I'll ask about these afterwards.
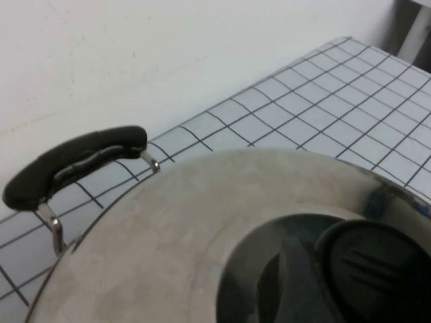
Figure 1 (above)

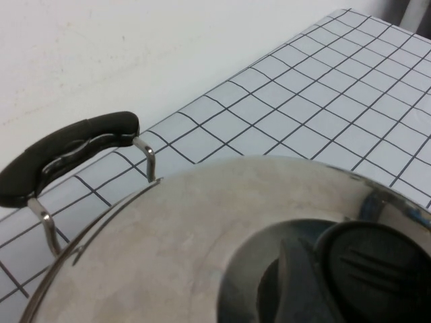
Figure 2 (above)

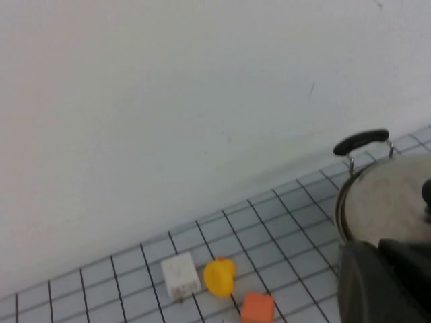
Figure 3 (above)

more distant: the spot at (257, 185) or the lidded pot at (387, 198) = spot at (257, 185)
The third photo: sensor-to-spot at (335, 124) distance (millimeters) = 689
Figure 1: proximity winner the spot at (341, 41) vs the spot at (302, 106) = spot at (302, 106)
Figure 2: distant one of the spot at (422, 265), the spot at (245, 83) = spot at (245, 83)
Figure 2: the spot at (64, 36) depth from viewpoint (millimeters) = 320
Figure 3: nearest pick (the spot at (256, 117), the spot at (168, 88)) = spot at (168, 88)
